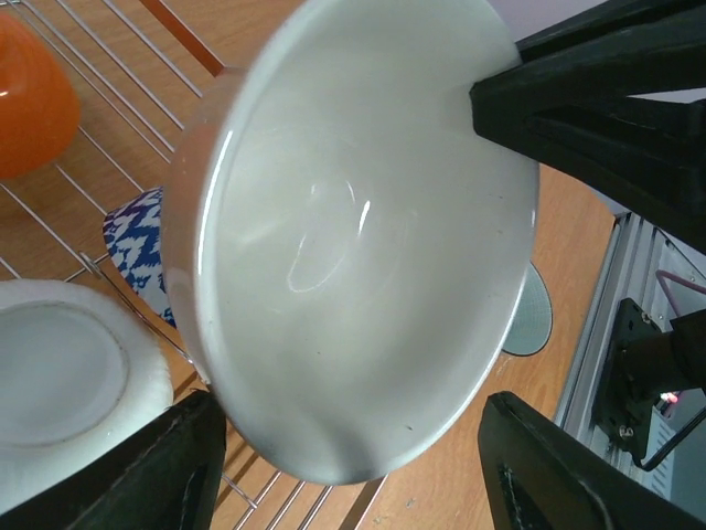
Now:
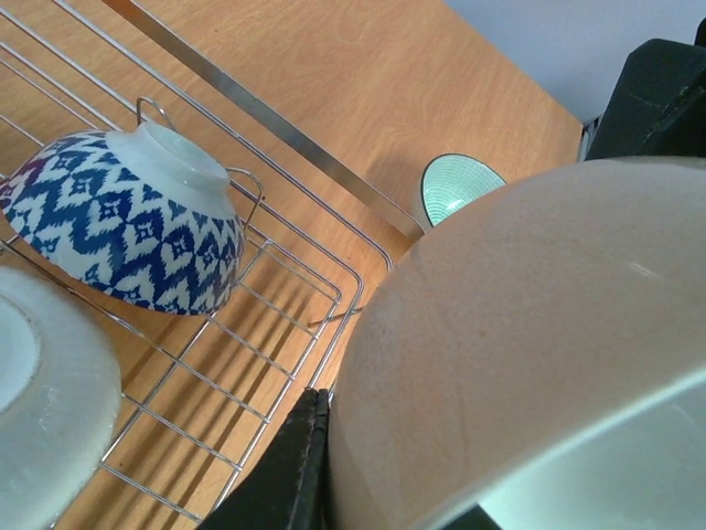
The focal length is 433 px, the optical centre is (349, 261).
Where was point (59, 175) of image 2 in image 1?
[158, 221]
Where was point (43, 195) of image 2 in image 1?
[144, 237]
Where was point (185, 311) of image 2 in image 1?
moved
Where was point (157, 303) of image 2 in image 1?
moved
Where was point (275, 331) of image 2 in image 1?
hidden
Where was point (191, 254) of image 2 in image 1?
hidden
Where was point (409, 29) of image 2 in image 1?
hidden
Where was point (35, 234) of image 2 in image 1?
[130, 269]
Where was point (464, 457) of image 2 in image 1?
moved
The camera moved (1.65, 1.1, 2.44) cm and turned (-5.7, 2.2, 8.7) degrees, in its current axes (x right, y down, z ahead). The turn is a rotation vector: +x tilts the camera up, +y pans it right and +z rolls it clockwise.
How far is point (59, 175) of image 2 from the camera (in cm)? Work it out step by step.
In image 1: (158, 221)
Lens distortion: small
Without the rotation = (158, 221) rotated by (5.7, -2.2, -8.7) degrees = (128, 208)
Disparity in x = 128 - 59 = 69 px
Pixels from centre = 128 - 349 = -221 px
Depth = (focal length * move right - pixels from centre * move ahead) / disparity = (433 * 1.65 - (-221) * 2.44) / 69 = (714.45 - (-539.24)) / 69 = 1253.69 / 69 = 18.2 cm
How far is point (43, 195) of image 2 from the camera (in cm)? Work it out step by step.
In image 1: (144, 237)
Lens distortion: small
Without the rotation = (144, 237) rotated by (5.7, -2.2, -8.7) degrees = (117, 226)
Disparity in x = 117 - 43 = 74 px
Pixels from centre = 117 - 349 = -232 px
Depth = (focal length * move right - pixels from centre * move ahead) / disparity = (433 * 1.65 - (-232) * 2.44) / 74 = (714.45 - (-566.08)) / 74 = 1280.53 / 74 = 17.3 cm
